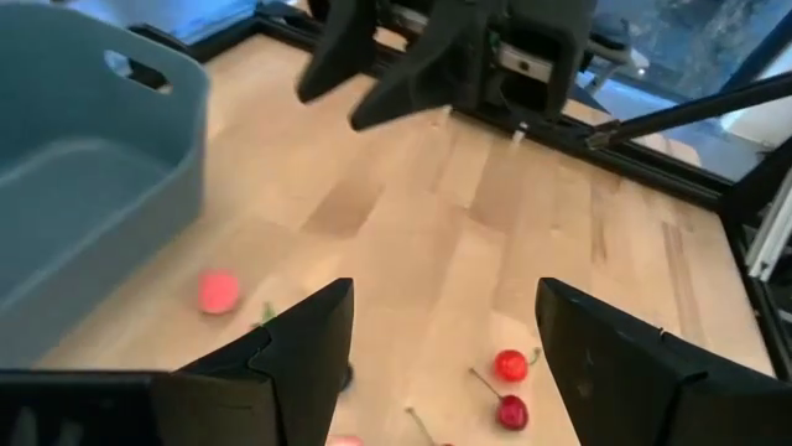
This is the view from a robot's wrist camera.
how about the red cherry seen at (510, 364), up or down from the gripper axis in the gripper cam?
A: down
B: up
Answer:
A
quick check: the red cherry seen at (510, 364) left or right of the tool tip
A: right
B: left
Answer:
A
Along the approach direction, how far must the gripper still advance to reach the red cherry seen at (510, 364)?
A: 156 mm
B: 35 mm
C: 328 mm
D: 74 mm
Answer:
A
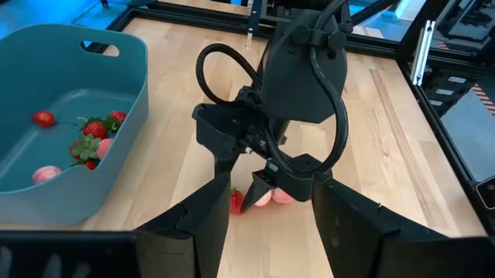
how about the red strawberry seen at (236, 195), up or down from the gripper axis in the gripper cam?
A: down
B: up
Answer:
A
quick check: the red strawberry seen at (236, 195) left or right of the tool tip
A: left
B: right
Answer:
A
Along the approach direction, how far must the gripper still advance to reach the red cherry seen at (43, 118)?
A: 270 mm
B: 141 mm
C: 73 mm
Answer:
A
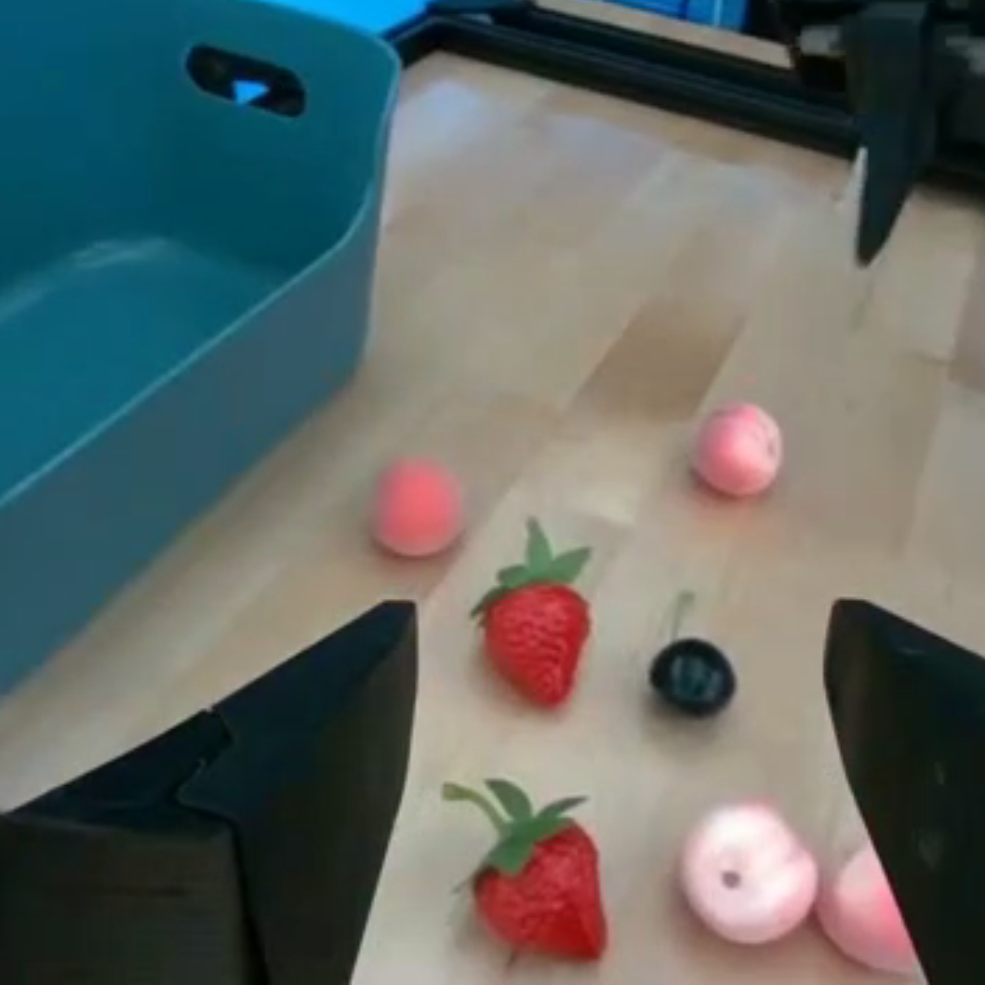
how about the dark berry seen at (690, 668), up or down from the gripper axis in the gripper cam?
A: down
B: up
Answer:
A
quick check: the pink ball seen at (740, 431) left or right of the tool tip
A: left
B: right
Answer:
B
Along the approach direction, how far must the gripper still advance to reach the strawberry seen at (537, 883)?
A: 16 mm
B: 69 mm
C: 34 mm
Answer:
B
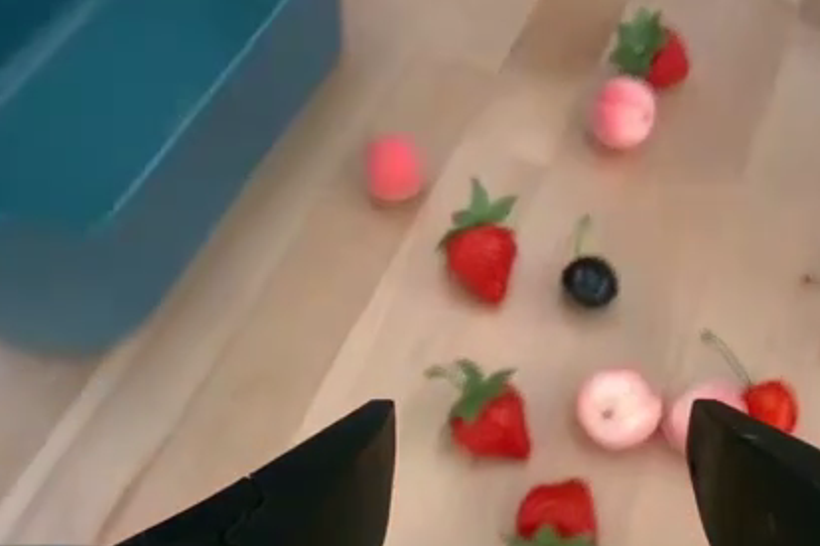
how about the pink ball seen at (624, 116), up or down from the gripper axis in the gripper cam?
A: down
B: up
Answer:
B
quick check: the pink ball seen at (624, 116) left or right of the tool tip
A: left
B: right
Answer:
B
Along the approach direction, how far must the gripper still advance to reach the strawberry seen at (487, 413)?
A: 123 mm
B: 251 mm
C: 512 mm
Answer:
A
